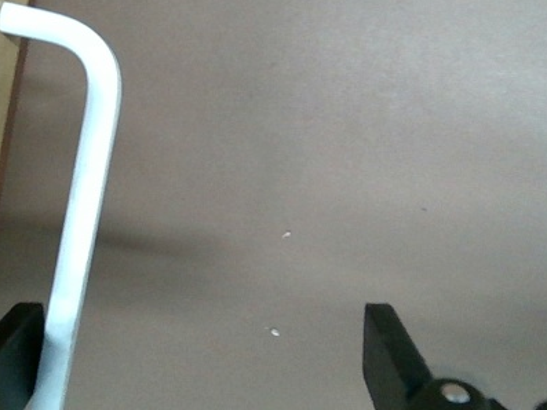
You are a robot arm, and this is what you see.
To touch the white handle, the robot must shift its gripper 4 cm left, 9 cm up and 2 cm back.
